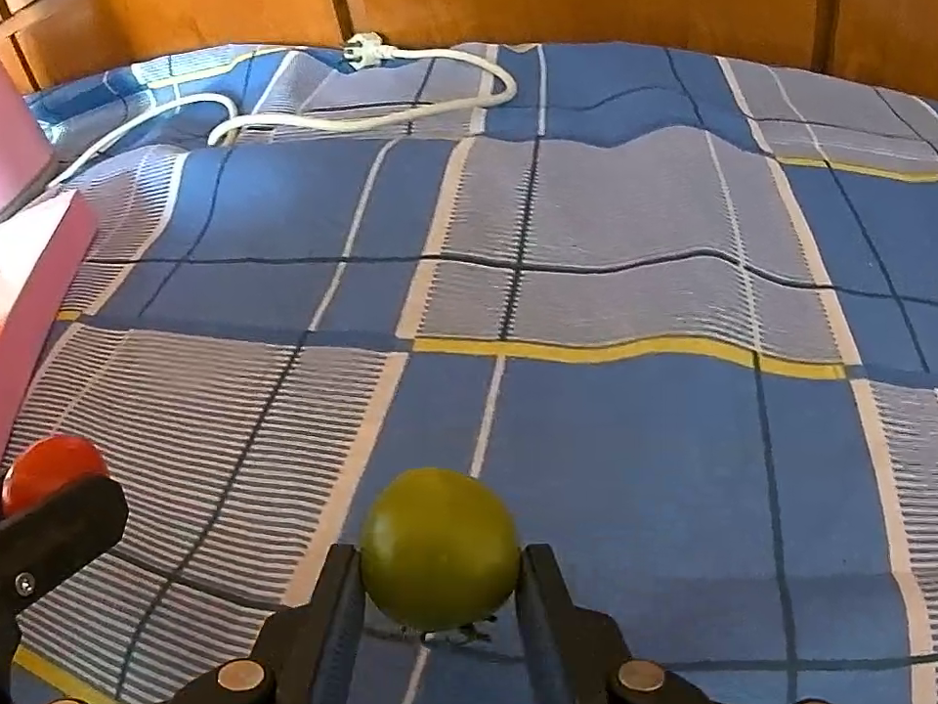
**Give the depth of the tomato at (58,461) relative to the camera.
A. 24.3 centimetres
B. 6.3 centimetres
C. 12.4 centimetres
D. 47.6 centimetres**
C.

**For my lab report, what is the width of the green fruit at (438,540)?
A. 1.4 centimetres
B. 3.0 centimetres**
B.

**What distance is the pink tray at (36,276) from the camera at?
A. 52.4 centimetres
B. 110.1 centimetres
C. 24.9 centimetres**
C.

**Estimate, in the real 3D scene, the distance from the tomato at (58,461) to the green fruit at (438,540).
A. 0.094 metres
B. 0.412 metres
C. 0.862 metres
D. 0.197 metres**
A.

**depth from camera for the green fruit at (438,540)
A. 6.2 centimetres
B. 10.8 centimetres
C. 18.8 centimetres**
B.

